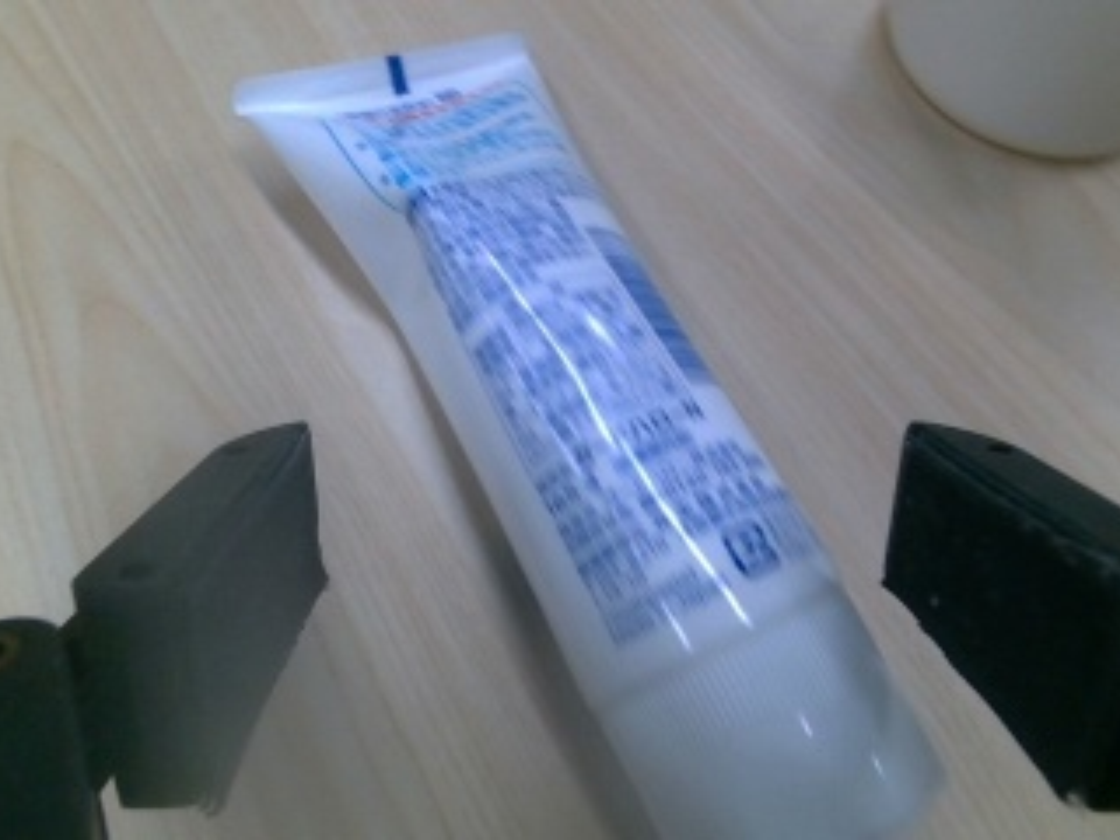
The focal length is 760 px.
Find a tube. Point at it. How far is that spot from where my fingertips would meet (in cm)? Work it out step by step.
Where the fingertips would meet: at (594, 463), depth ≈ 11.2 cm
Tube: at (582, 404), depth ≈ 10.1 cm
Forward = object depth − fingertip depth = 10.1 − 11.2 = -1.1 cm
Right of the fingertips ≈ -0.2 cm
Down from the fingertips ≈ -0.9 cm
Straight-line distance = √(forward² + right² + down²) = √((-1.1)² + (-0.2)² + (-0.9)²) = 1.4 cm
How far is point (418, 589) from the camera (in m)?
0.129
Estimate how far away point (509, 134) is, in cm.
13.6
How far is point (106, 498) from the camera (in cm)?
13.3
